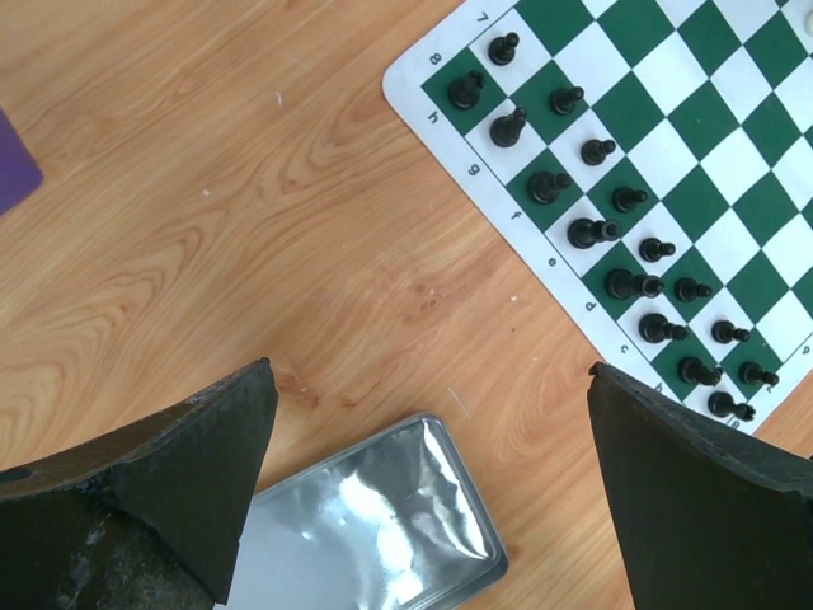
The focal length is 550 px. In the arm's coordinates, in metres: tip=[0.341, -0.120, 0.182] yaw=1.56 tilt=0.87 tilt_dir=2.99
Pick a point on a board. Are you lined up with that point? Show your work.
Board: pixel (784, 155)
Where the gripper would land, going straight down: (380, 330)
Offset right in the picture ≈ 0.269 m
Offset up in the picture ≈ 0.117 m
Picture right, in the arm's axes = (cos(yaw), sin(yaw)) = (cos(1.56), sin(1.56)) = (0.011, 1.000)
Picture up, in the arm's axes = (-sin(yaw), cos(yaw)) = (-1.000, 0.011)
Move = offset right × picture right + offset up × picture up = 0.269 × (0.011, 1.000) + 0.117 × (-1.000, 0.011) = (-0.114, 0.270) m
New position = tip + move = (0.341, -0.120) + (-0.114, 0.270) = (0.227, 0.150) m
Length of the move = √((-0.114)² + 0.270²) = 0.293 m
Lined up (within 0.02 m)? 0.293 ≥ 0.02, so no
